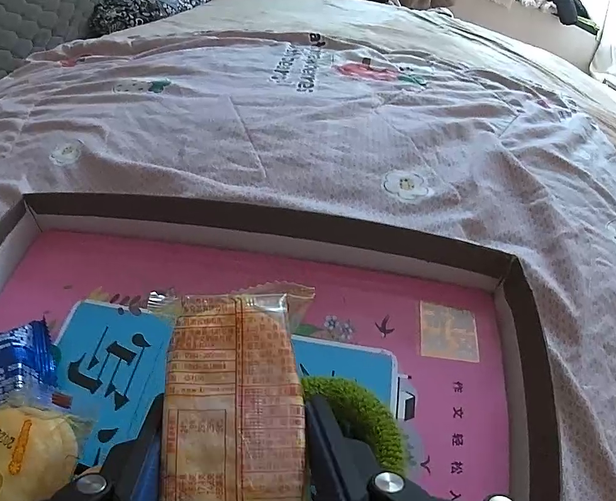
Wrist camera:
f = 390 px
quick q: the spot at pixel (425, 234) under 10 centimeters from the cam? Write 1 for yes and 0 for no. Answer: 0
Report the depth value at the spot at pixel (49, 221). Answer: It's 21.1 centimeters away.
I want the one farther from the camera, the spot at pixel (144, 269) or the spot at pixel (161, 414). Answer: The spot at pixel (144, 269) is further.
Which sits closer to the camera, the spot at pixel (214, 154) or the spot at pixel (70, 270), in this frame? Answer: The spot at pixel (70, 270) is the nearer one.
What's the distance from my viewpoint to the spot at pixel (347, 481)? Answer: It's about 7.6 centimeters away.
how far between the spot at pixel (144, 269) and the spot at pixel (49, 221) Answer: It comes to 8.4 centimeters.
